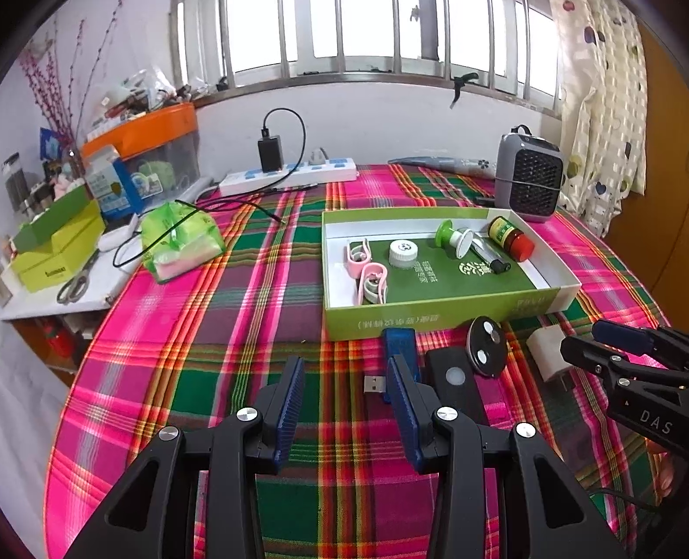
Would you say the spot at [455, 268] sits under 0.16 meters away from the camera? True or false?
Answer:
false
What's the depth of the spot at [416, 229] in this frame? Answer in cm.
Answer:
30.2 centimeters
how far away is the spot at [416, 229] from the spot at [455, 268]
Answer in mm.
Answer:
73 millimeters
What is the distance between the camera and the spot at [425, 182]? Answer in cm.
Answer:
46.2 centimeters
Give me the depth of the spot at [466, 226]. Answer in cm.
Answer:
30.2 centimeters
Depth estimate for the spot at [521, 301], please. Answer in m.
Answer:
0.185 meters
